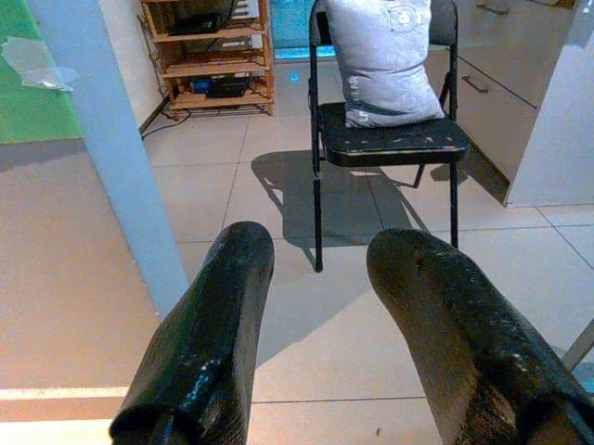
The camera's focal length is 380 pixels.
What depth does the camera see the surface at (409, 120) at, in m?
about 0.950 m
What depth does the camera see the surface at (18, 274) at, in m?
about 0.528 m
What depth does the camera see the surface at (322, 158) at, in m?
about 1.136 m
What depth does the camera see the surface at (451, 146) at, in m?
about 0.884 m
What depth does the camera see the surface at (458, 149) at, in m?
about 0.879 m
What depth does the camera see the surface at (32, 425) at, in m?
about 0.753 m
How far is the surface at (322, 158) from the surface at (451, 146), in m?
about 0.381 m
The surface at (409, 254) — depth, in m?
about 0.083 m
